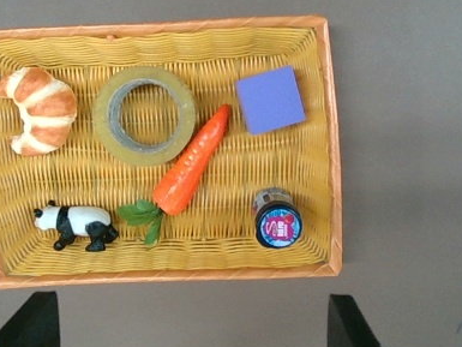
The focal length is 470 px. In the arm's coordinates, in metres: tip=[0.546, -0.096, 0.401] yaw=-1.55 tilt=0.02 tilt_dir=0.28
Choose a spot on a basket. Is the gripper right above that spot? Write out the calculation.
Basket: pixel (209, 243)
Where the gripper would land: (215, 175)
Offset right in the image ≈ -0.010 m
Offset up in the image ≈ -0.082 m
Image right, in the arm's axes = (cos(yaw), sin(yaw)) = (cos(-1.55), sin(-1.55)) = (0.021, -1.000)
Image up, in the arm's axes = (-sin(yaw), cos(yaw)) = (1.000, 0.021)
Move = offset right × image right + offset up × image up = -0.010 × (0.021, -1.000) + (-0.082) × (1.000, 0.021) = (-0.082, 0.008) m
New position = tip + move = (0.546, -0.096) + (-0.082, 0.008) = (0.464, -0.088) m
Length of the move = √((-0.082)² + 0.008²) = 0.082 m
Lined up (within 0.02 m)? 0.082 ≥ 0.02, so no
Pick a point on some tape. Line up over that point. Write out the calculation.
Tape: pixel (107, 108)
Where the gripper would land: (215, 175)
Offset right in the image ≈ -0.116 m
Offset up in the image ≈ 0.081 m
Image right, in the arm's axes = (cos(yaw), sin(yaw)) = (cos(-1.55), sin(-1.55)) = (0.021, -1.000)
Image up, in the arm's axes = (-sin(yaw), cos(yaw)) = (1.000, 0.021)
Move = offset right × image right + offset up × image up = -0.116 × (0.021, -1.000) + 0.081 × (1.000, 0.021) = (0.079, 0.118) m
New position = tip + move = (0.546, -0.096) + (0.079, 0.118) = (0.625, 0.022) m
Length of the move = √(0.079² + 0.118²) = 0.142 m
Lined up before moving (within 0.02 m)? 0.142 ≥ 0.02, so no
